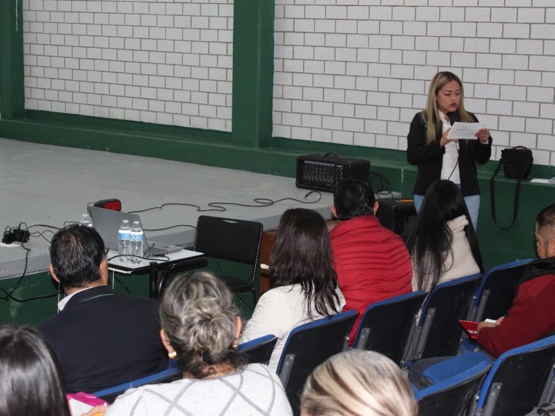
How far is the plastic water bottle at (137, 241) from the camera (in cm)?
445.7
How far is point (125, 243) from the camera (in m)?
4.488
